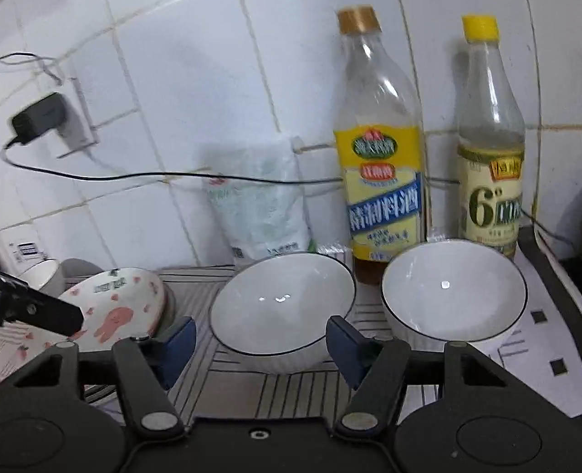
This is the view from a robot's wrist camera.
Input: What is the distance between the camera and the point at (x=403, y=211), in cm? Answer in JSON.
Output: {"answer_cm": 28.3}
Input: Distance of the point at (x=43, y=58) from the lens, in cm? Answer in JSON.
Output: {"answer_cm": 30.3}
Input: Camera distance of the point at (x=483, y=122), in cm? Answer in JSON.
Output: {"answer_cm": 24.1}
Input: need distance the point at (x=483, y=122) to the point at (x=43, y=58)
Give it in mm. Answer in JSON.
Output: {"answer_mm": 497}
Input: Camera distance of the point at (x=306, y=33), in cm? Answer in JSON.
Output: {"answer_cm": 28.5}
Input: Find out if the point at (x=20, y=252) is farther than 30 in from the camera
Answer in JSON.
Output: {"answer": false}
